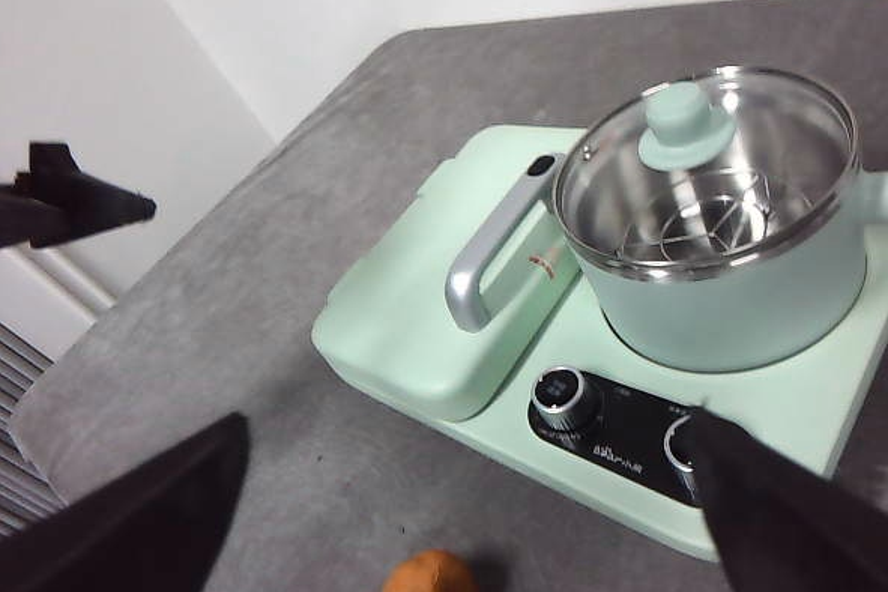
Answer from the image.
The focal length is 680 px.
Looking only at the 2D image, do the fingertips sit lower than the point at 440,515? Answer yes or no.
no
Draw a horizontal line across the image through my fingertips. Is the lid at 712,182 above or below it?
above
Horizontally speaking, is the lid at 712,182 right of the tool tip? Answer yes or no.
yes
